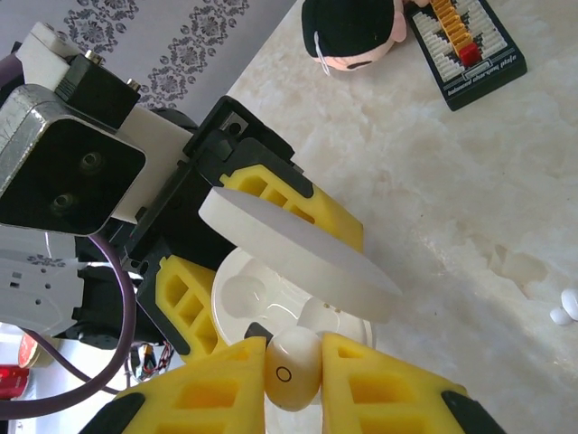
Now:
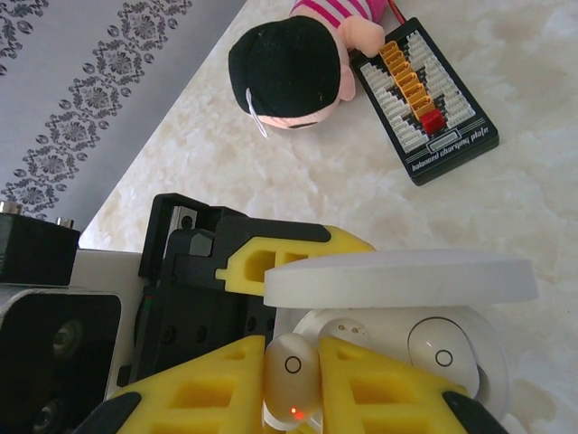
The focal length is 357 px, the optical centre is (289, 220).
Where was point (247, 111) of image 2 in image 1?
[314, 54]
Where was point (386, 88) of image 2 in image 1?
[433, 31]
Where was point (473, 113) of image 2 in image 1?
[505, 45]
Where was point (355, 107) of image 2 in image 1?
[406, 52]
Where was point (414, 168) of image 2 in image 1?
[449, 93]
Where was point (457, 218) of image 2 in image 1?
[483, 134]
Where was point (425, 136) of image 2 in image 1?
[462, 67]
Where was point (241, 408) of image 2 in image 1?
on the gripper
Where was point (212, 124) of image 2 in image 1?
[282, 76]
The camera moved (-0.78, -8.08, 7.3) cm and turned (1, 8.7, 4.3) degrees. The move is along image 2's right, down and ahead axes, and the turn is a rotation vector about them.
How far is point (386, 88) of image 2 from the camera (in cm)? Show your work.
In image 1: (433, 31)
Lens distortion: small
Without the rotation = (433, 31) rotated by (-1, -8.7, -4.3) degrees = (359, 39)
Parallax in y = 39 − 88 = -49 px
Pixels from centre = 39 − 220 = -181 px
Depth = (focal length × move down − pixels from centre × move ahead) ÷ parallax = (357 × (-8.08) − (-181) × 7.3) ÷ (-49) = (-2884.56 − (-1321.3)) ÷ (-49) = -1563.26 ÷ (-49) = 31.9 cm
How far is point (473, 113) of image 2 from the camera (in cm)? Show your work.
In image 1: (505, 45)
Lens distortion: small
Without the rotation = (505, 45) rotated by (-1, -8.7, -4.3) degrees = (423, 52)
Parallax in y = 52 − 113 = -61 px
Pixels from centre = 52 − 220 = -168 px
Depth = (focal length × move down − pixels from centre × move ahead) ÷ parallax = (357 × (-8.08) − (-168) × 7.3) ÷ (-61) = (-2884.56 − (-1226.4)) ÷ (-61) = -1658.16 ÷ (-61) = 27.2 cm
